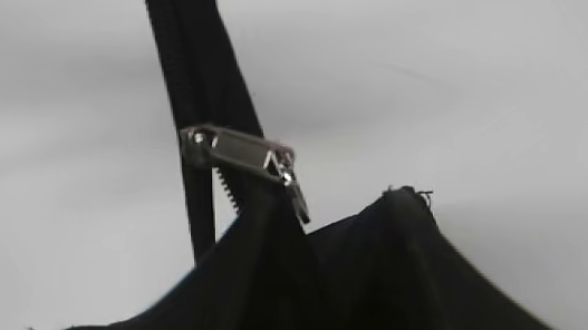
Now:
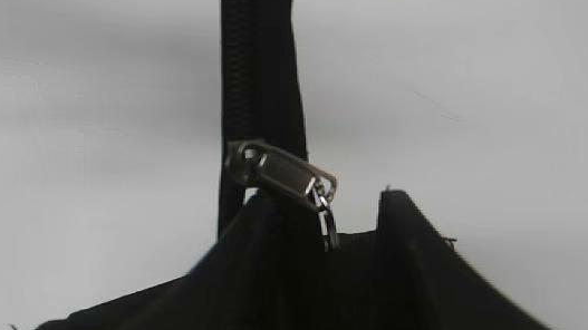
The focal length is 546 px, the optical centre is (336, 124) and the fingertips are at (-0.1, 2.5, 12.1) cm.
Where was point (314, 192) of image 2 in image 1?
[276, 165]
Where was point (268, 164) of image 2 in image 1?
[220, 144]
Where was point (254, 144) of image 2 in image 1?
[203, 128]
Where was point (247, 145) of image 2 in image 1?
[196, 130]
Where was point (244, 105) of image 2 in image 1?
[188, 94]
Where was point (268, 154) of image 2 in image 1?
[219, 135]
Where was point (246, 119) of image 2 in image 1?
[192, 107]
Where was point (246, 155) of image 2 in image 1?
[196, 139]
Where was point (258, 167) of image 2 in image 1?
[210, 148]
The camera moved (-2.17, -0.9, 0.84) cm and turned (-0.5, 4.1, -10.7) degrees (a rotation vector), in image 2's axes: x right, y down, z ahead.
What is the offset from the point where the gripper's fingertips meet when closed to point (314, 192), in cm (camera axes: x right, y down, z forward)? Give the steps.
Same point in image 1: (276, 165)
Lens distortion: small
Without the rotation = (276, 165) rotated by (0.5, -4.1, 10.7) degrees = (230, 145)
Parallax in x = 230 - 314 = -84 px
Pixels from centre = 230 - 336 = -106 px
Depth = (focal length * move right - pixels from centre * move ahead) / parallax = (546 * (-2.17) - (-106) * 0.84) / (-84) = (-1184.82 - (-89.04)) / (-84) = -1095.78 / (-84) = 13.0 cm
Right of the camera = (x - centre x) * depth / focal length = (314 - 336) * 13.0 / 546 = -0.5 cm
Down from the camera = (y - centre y) * depth / focal length = (192 - 124) * 13.0 / 546 = 1.6 cm
Offset = (right, down, depth) - fingertips = (-0.5, 1.6, 13.0) - (-0.1, 2.5, 12.1) = (-0.4, -0.9, 0.9) cm
If I closed now, would that point be between the fingertips? maybe
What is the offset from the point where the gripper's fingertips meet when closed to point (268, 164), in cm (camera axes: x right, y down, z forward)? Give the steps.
Same point in image 1: (220, 144)
Lens distortion: small
Without the rotation = (220, 144) rotated by (0.5, -4.1, 10.7) degrees = (177, 114)
Parallax in x = 177 - 268 = -91 px
Pixels from centre = 177 - 336 = -159 px
Depth = (focal length * move right - pixels from centre * move ahead) / parallax = (546 * (-2.17) - (-159) * 0.84) / (-91) = (-1184.82 - (-133.56)) / (-91) = -1051.26 / (-91) = 11.6 cm
Right of the camera = (x - centre x) * depth / focal length = (268 - 336) * 11.6 / 546 = -1.4 cm
Down from the camera = (y - centre y) * depth / focal length = (164 - 124) * 11.6 / 546 = 0.8 cm
Offset = (right, down, depth) - fingertips = (-1.4, 0.8, 11.6) - (-0.1, 2.5, 12.1) = (-1.3, -1.7, -0.5) cm
If I closed now, would that point be between the fingertips? maybe
